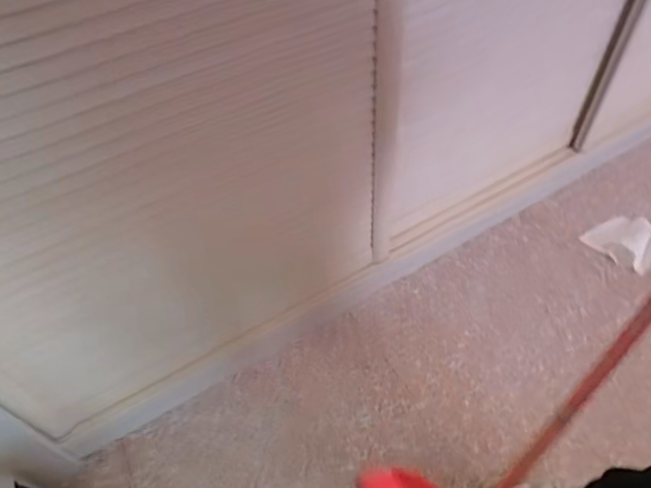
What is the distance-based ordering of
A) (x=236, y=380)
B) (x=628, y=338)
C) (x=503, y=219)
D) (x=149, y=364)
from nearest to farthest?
(x=628, y=338) → (x=149, y=364) → (x=236, y=380) → (x=503, y=219)

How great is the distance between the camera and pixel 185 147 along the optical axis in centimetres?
66.8

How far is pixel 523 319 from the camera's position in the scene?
3.785 feet

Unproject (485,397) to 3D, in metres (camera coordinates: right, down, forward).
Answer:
(0.349, 0.335, 1.013)

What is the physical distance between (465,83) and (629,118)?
70.5 centimetres

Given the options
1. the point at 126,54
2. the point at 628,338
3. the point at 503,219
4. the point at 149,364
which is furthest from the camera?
the point at 503,219

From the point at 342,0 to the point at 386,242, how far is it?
608 mm

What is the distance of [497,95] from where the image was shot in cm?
115.2

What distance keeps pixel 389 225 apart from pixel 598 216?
666 mm

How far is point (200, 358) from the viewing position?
100.9 cm

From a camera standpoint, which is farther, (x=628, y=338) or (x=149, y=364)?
(x=149, y=364)

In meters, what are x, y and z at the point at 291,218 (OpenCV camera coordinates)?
(-0.070, -0.052, 0.948)

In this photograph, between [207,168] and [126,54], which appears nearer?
[126,54]

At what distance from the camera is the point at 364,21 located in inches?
27.14

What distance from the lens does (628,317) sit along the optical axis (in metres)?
1.126

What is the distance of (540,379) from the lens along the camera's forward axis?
1030mm

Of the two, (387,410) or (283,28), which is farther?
(387,410)

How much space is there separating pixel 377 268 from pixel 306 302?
0.655 ft

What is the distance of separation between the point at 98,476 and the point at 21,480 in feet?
0.441

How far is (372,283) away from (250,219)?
0.407 metres

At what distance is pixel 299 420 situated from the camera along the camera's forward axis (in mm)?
1004

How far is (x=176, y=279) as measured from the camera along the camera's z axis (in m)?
0.864

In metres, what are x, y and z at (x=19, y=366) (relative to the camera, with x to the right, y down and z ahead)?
(-0.493, 0.198, 0.743)
